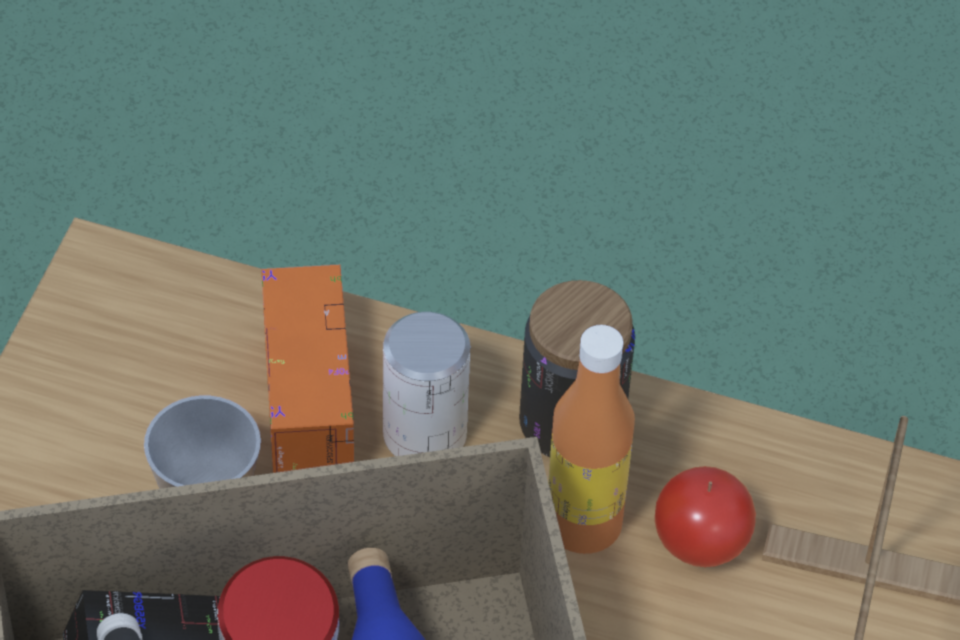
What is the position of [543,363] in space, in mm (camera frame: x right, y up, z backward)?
(48, -33, -2189)

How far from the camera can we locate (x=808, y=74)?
3643mm

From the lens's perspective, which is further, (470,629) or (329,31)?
(329,31)

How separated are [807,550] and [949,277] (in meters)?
1.289

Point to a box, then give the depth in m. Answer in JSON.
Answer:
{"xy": [307, 367], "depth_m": 2.216}

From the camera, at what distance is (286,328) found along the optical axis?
2.238m

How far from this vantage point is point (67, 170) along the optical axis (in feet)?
11.525

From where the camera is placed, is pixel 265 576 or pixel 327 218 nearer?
pixel 265 576

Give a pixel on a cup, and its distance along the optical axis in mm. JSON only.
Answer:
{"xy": [201, 442], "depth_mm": 2238}

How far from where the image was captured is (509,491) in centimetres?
211.8

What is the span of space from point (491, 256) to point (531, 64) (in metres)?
0.316

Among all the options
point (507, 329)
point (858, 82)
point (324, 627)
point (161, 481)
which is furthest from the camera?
point (858, 82)

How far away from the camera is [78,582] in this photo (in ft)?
6.914

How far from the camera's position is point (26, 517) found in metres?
2.030

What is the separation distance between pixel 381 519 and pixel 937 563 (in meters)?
0.436

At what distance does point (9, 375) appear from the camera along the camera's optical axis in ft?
7.592

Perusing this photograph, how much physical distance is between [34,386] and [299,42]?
1.410m

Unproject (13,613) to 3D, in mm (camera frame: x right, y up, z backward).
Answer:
(-343, -216, -2124)

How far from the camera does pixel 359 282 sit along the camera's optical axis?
11.219ft
